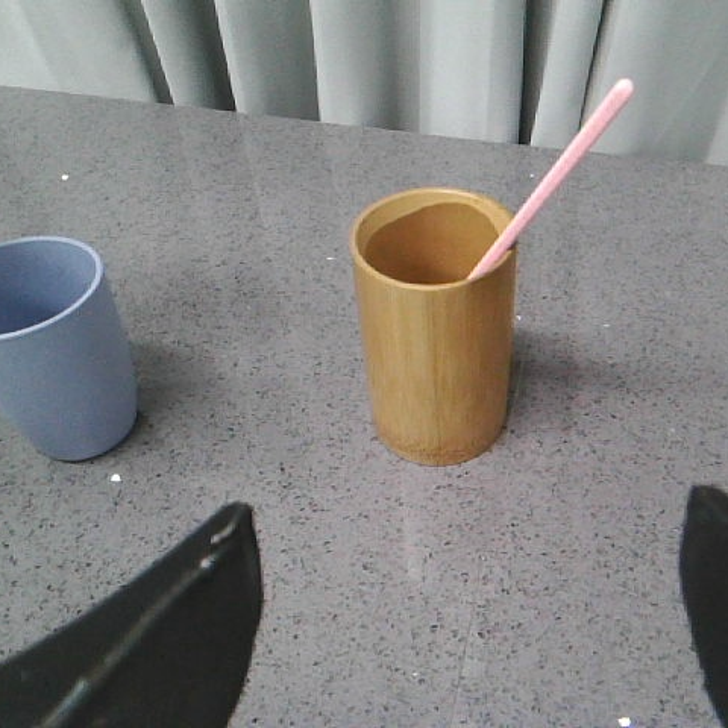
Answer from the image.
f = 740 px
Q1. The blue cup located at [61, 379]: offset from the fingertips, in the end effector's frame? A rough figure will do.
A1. 20 centimeters to the left / 7 centimeters down / 23 centimeters forward.

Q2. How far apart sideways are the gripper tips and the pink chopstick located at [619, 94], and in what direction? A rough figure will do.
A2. 5 centimeters to the right.

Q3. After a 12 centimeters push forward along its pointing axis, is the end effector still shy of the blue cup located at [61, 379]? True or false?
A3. True.

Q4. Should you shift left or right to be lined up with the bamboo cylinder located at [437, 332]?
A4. Left.

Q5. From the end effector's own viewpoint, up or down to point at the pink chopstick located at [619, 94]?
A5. Up.

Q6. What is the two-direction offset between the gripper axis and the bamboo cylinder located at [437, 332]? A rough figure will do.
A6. 2 centimeters to the left / 4 centimeters down.

